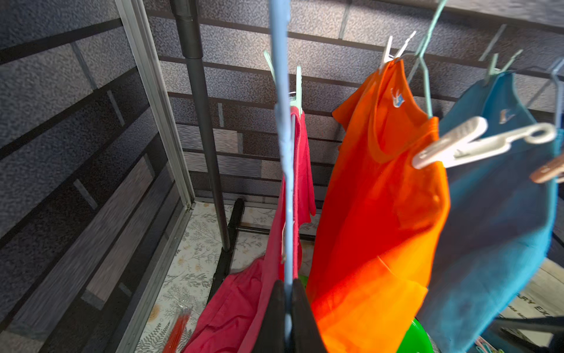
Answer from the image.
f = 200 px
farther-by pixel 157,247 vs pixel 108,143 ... 22.3 centimetres
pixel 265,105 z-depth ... 55.6 centimetres
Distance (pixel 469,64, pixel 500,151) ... 50.3 centimetres
